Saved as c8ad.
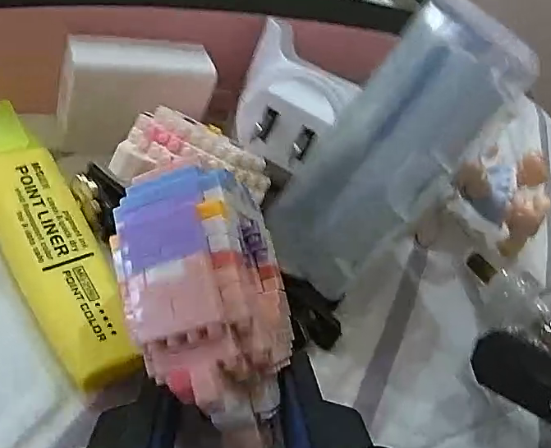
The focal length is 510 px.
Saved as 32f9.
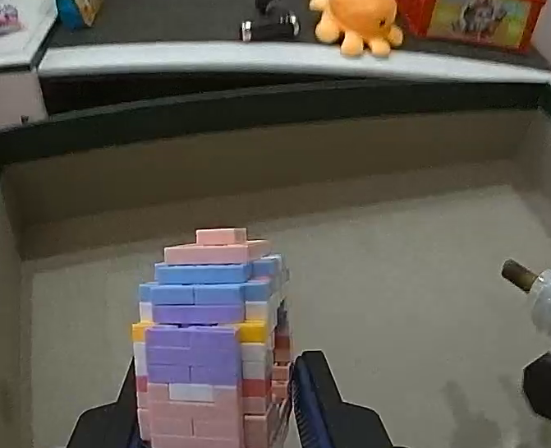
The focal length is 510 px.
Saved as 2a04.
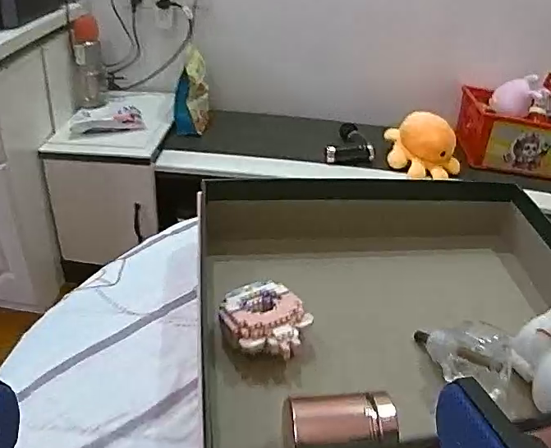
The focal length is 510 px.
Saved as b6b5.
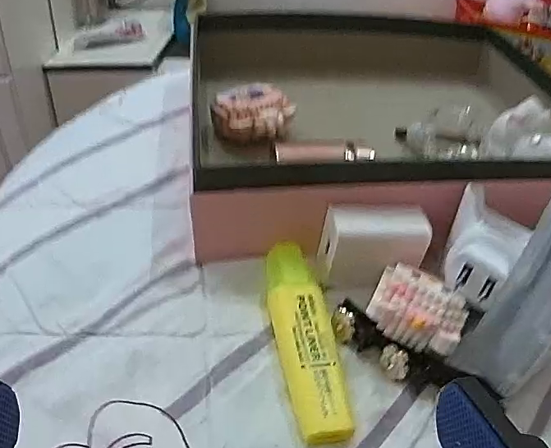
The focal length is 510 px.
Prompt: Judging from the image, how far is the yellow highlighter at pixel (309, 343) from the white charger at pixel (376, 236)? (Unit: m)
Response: 0.061 m

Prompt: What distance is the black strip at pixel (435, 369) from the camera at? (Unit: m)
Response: 0.206 m

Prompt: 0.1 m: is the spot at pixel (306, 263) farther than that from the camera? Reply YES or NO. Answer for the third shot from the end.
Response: YES

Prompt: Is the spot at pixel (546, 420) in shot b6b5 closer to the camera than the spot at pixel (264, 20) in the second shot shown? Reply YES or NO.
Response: YES

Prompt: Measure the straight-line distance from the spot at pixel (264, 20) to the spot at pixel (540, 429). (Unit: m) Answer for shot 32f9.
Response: 0.947 m

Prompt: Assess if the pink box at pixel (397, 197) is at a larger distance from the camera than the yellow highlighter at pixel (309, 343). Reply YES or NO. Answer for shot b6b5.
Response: YES

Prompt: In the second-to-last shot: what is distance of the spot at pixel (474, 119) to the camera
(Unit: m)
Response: 1.270 m

